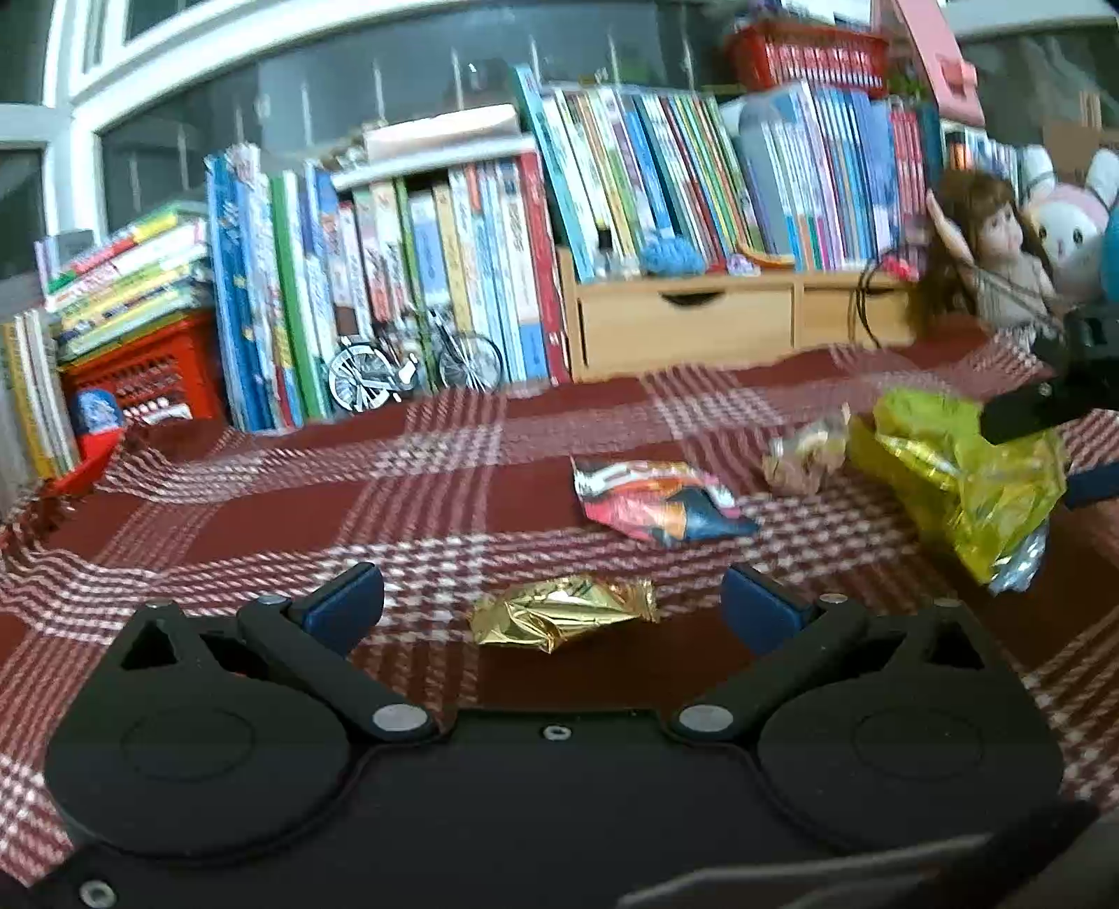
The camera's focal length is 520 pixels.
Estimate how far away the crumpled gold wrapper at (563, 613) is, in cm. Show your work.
True size ~ 7.0 cm
Opposite edges: (470, 630), (655, 597)
Size in pixels = sqrt((655 - 470)**2 + (630 - 597)**2) = 188 px
Depth = focal length * true size / size in pixels = 520 * 7.0 / 188 = 19.4 cm
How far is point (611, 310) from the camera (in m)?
0.501
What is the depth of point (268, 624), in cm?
7.6
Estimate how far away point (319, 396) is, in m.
0.499
